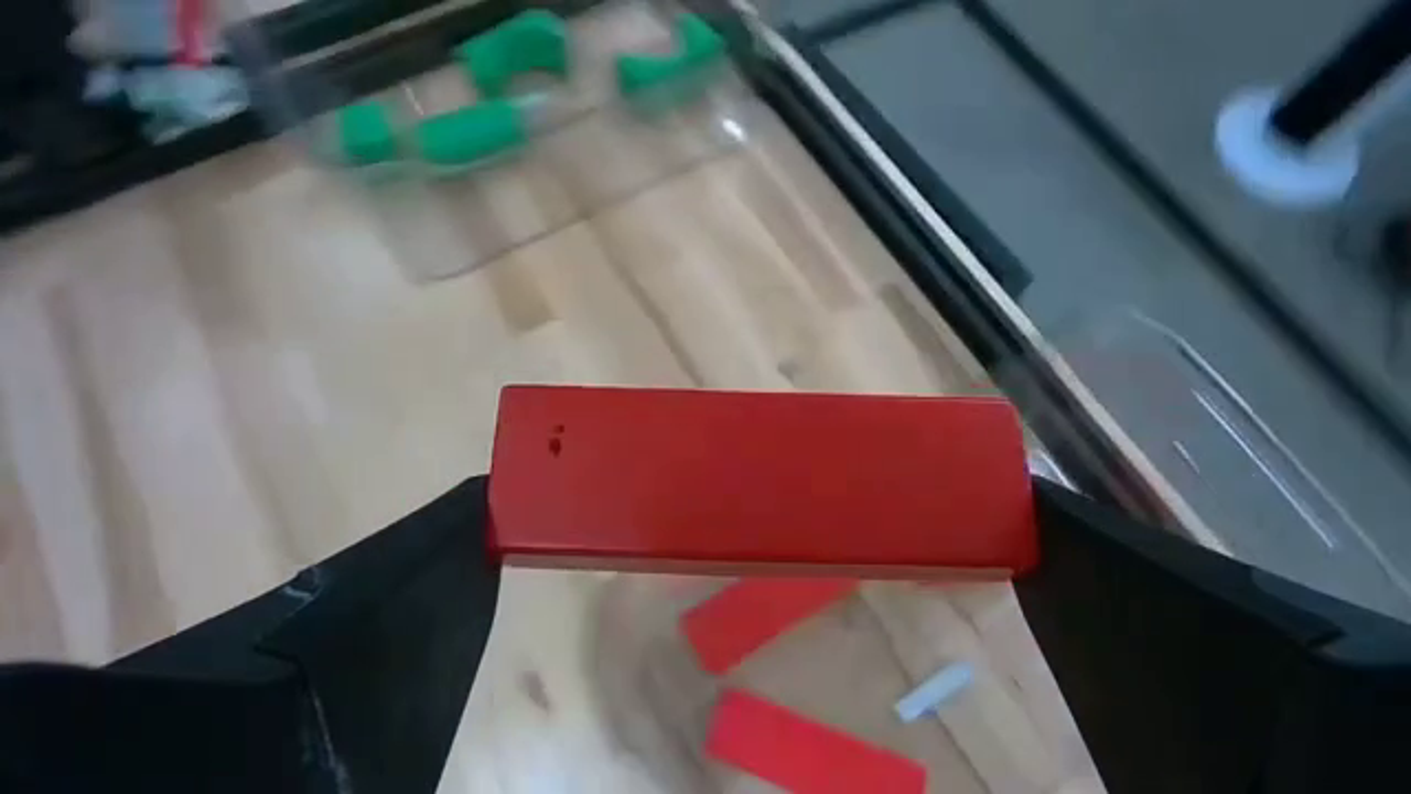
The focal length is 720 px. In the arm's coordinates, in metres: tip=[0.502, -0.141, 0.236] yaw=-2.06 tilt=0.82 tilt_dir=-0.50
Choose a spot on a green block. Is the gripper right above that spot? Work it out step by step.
Green block: at (521, 47)
Going straight down, the gripper lands at: (771, 512)
Gap right in the image ≈ -0.120 m
Gap up in the image ≈ 0.349 m
Image right, in the arm's axes = (cos(yaw), sin(yaw)) = (cos(-2.06), sin(-2.06)) = (-0.470, -0.883)
Image up, in the arm's axes = (-sin(yaw), cos(yaw)) = (0.883, -0.470)
Move = gap right × image right + gap up × image up = -0.120 × (-0.470, -0.883) + 0.349 × (0.883, -0.470) = (0.365, -0.058) m
Goal = tip + move = (0.502, -0.141) + (0.365, -0.058) = (0.867, -0.199) m
Distance to move = √(0.365² + (-0.058)²) = 0.370 m
Lined up (within 0.02 m)? 0.370 ≥ 0.02, so no
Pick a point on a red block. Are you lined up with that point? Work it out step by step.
Red block: at (649, 477)
Going straight down, the gripper lands at: (771, 512)
Gap right in the image ≈ -0.018 m
Gap up in the image ≈ 0.000 m
Image right, in the arm's axes = (cos(yaw), sin(yaw)) = (cos(-2.06), sin(-2.06)) = (-0.470, -0.883)
Image up, in the arm's axes = (-sin(yaw), cos(yaw)) = (0.883, -0.470)
Move = gap right × image right + gap up × image up = -0.018 × (-0.470, -0.883) + 0.000 × (0.883, -0.470) = (0.008, 0.016) m
Goal = tip + move = (0.502, -0.141) + (0.008, 0.016) = (0.510, -0.125) m
Distance to move = √(0.008² + 0.016²) = 0.018 m
Lined up (within 0.02 m)? 0.018 < 0.02, so yes
